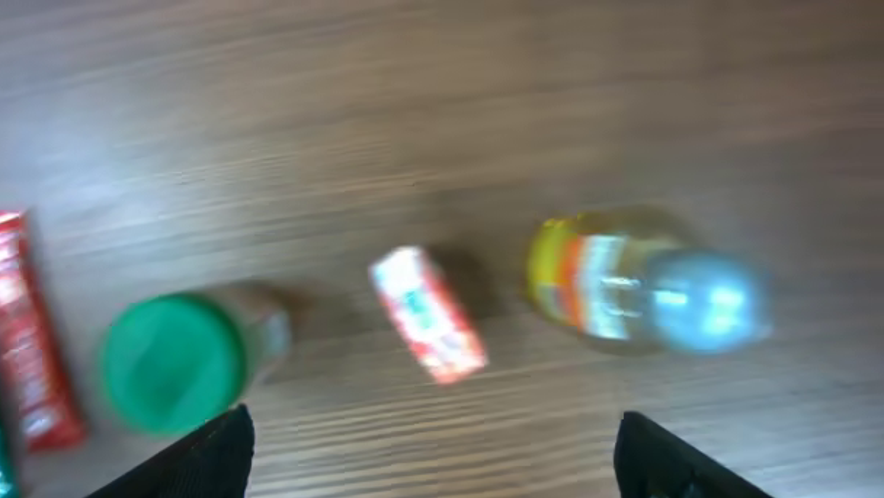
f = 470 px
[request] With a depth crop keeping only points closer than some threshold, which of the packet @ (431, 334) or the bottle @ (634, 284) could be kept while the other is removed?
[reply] The bottle.
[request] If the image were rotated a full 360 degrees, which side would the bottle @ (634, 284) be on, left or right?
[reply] Right.
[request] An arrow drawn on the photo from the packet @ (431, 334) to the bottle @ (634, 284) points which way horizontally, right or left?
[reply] Right.
